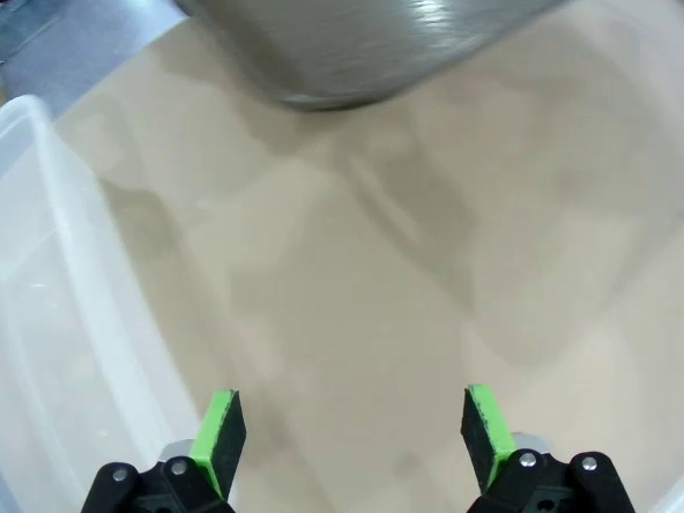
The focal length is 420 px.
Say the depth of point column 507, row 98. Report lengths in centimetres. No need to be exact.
about 28 centimetres

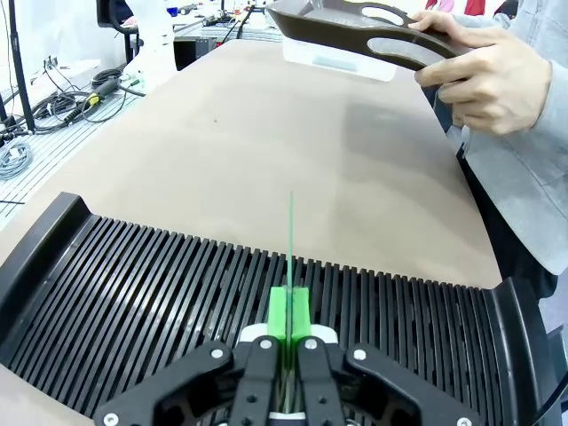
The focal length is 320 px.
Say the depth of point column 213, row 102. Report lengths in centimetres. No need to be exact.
about 55 centimetres

